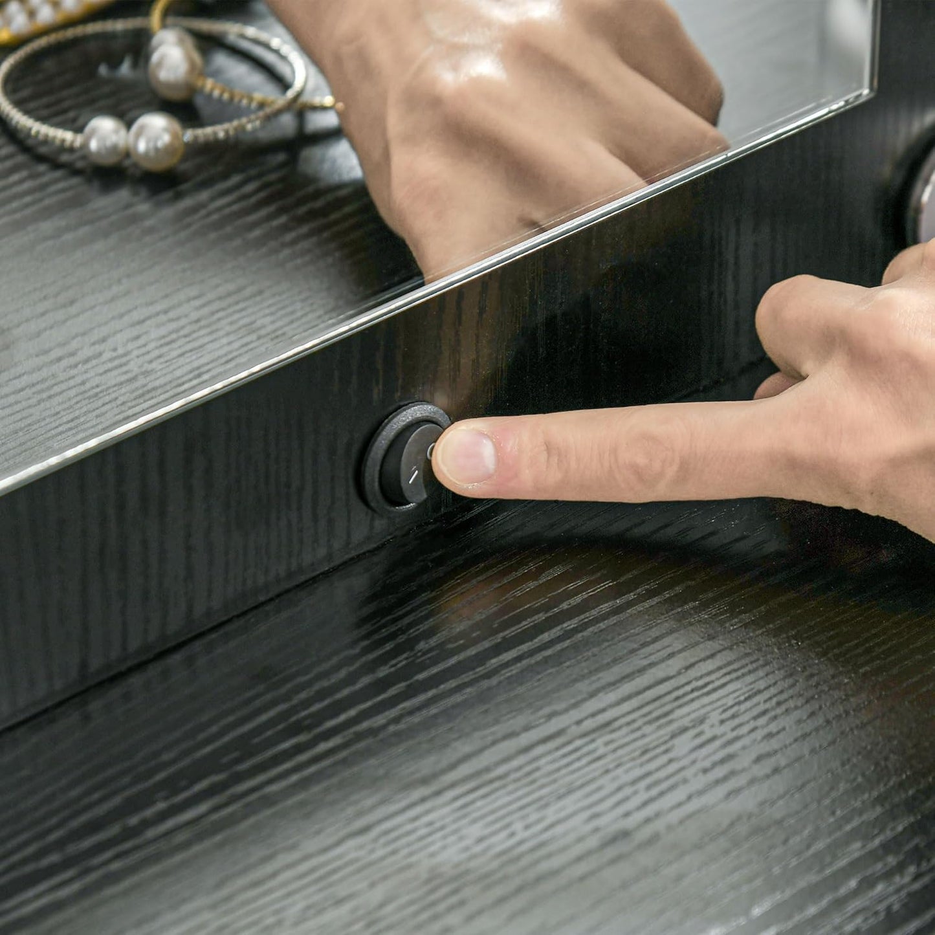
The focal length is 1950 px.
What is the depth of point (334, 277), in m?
0.365
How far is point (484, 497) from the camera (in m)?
0.372
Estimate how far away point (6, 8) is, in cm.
45.5
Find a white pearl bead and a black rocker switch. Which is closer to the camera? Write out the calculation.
White pearl bead: pixel (156, 142), depth ≈ 40.7 cm
Black rocker switch: pixel (402, 459), depth ≈ 35.6 cm
Comparison: 35.6 < 40.7
Closer: black rocker switch
